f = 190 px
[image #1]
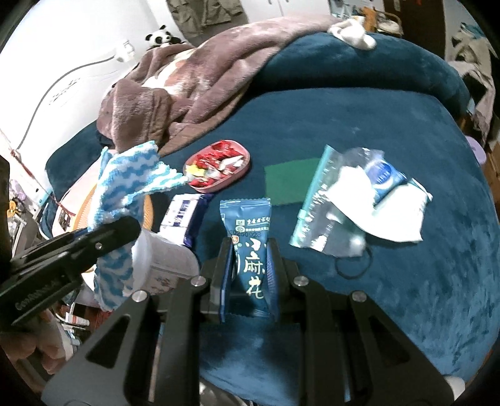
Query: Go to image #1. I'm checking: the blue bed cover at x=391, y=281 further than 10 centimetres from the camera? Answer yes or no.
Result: yes
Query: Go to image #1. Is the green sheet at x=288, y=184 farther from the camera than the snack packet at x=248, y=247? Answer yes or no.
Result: yes
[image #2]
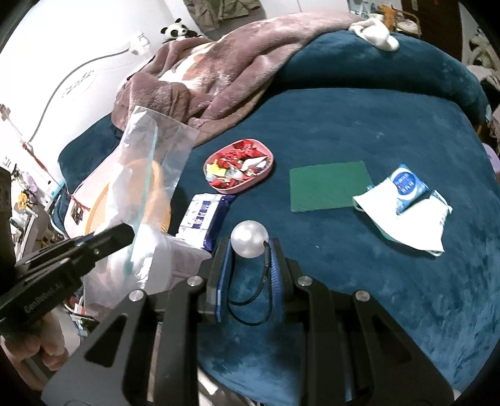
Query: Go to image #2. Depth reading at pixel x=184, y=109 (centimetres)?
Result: 50.7
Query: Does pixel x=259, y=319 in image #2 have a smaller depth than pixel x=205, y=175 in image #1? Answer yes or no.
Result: yes
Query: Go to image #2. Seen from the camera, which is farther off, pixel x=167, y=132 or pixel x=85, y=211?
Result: pixel x=85, y=211
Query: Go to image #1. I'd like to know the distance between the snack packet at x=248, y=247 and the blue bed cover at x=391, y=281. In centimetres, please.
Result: 22.5
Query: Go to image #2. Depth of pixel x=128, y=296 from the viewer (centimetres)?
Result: 6.1
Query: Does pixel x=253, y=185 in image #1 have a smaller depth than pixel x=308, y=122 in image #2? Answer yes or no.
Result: yes
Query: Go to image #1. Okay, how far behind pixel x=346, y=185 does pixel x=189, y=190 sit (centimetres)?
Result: 17.3
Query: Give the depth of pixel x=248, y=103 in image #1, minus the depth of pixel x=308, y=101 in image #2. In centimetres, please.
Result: 8.8
